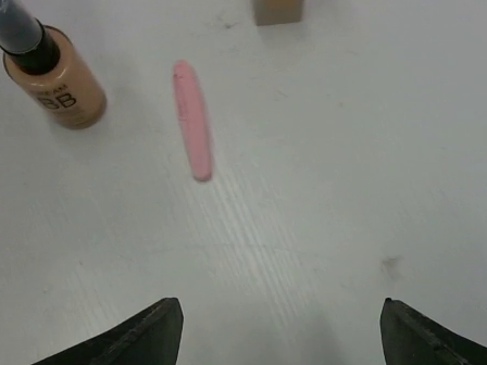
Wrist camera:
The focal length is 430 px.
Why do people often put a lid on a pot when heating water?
A lid traps heat, so the water boils faster.
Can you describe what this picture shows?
A pale, slightly marked surface holds a tan bottle with a dark neck, a slim pink stick-like object and part of a small brownish object, with two dark gripper fingertips in the foreground.
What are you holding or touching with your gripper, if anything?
My gripper is open and isn't holding anything.
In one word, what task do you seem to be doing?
Grasping
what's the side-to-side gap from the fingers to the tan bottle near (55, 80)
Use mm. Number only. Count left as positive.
115
